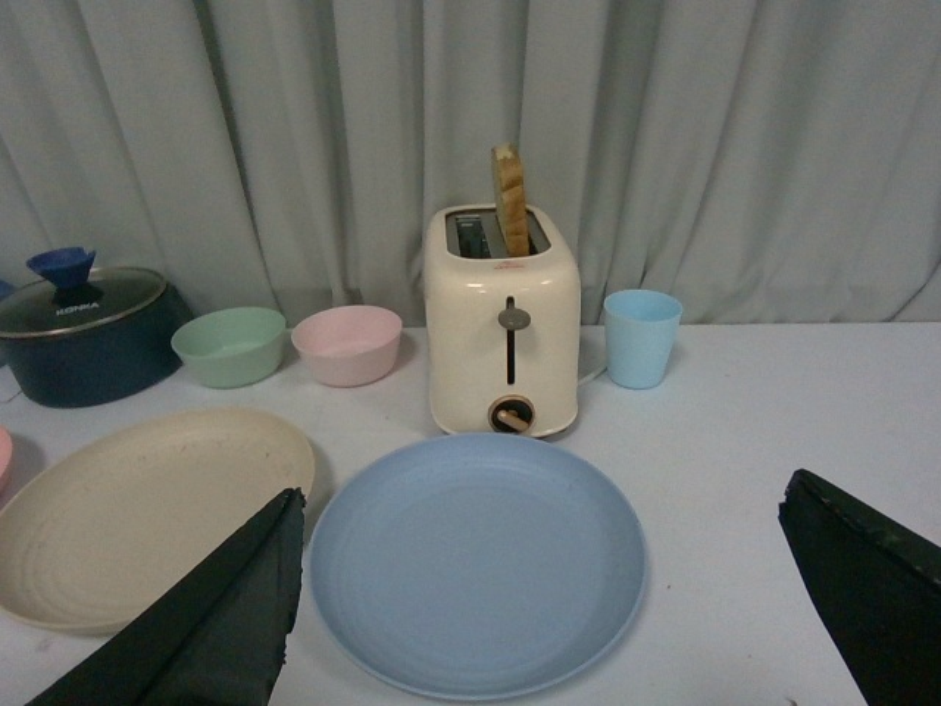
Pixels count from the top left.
Question: pointing at the blue plate at (478, 562): required horizontal and vertical move
Report lengths in centimeters. Roughly is fine.
Answer: 0 left / 26 down

Question: camera to the blue plate at (478, 562) distance pls
Report lengths in centimeters. Roughly is fine. Number only.
Answer: 41

